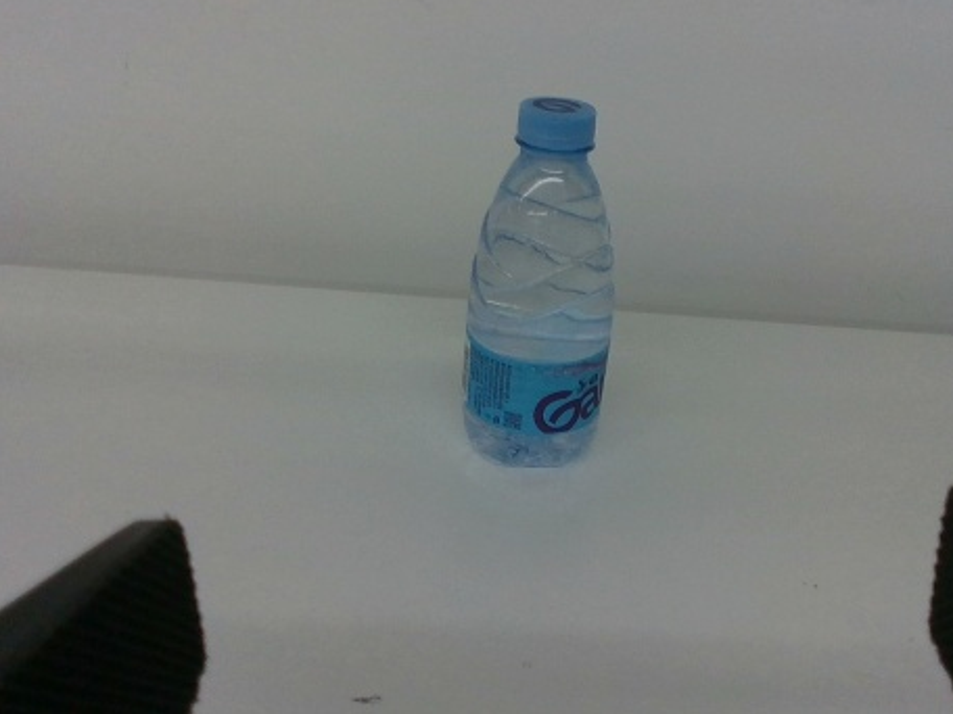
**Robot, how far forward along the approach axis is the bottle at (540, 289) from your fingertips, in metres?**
0.270

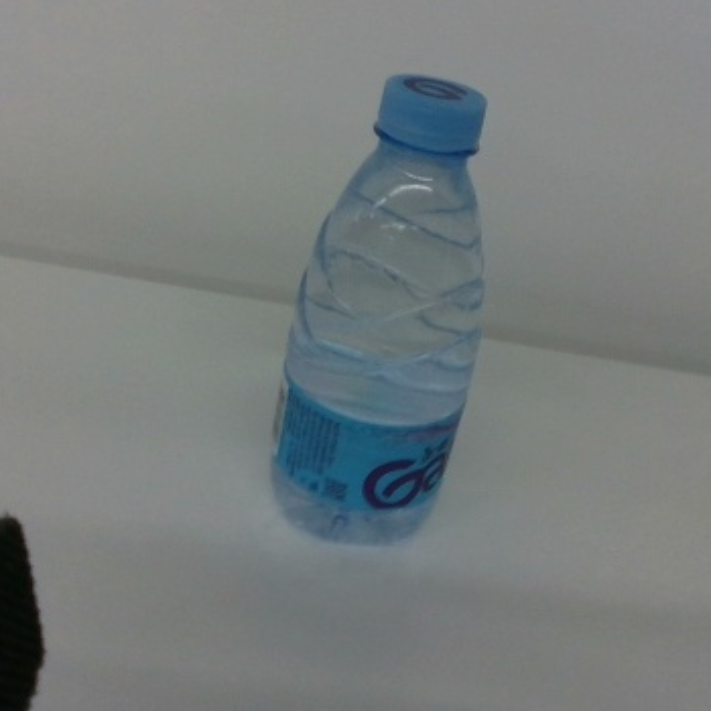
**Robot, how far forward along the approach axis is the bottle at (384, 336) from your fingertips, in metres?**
0.170

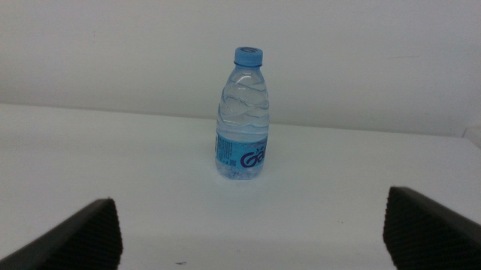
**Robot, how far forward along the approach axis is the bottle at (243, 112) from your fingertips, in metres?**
0.271

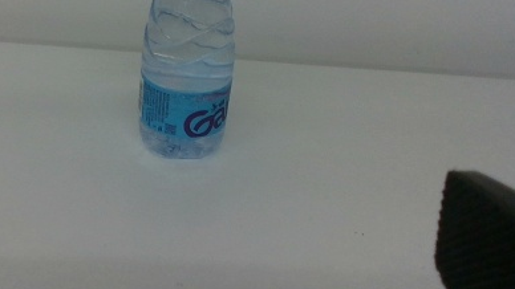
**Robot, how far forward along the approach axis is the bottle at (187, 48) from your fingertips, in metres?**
0.270

